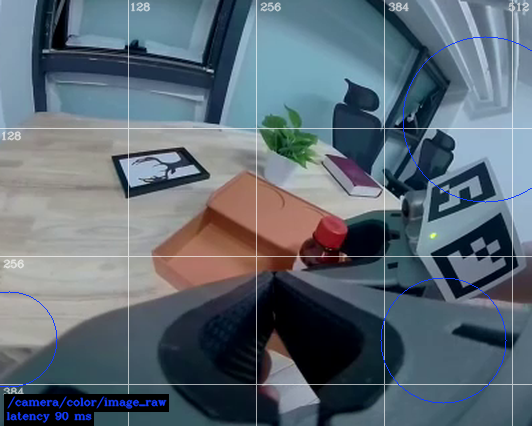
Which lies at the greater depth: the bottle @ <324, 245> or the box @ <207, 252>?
The box is further.
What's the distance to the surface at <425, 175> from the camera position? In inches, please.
The surface at <425, 175> sits about 73.5 inches away.
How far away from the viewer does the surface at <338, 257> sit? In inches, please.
The depth is 8.3 inches.
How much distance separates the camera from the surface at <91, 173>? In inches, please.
About 14.4 inches.
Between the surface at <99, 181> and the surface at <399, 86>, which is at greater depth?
The surface at <399, 86> lies farther out.
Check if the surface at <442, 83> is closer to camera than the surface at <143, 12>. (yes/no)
no
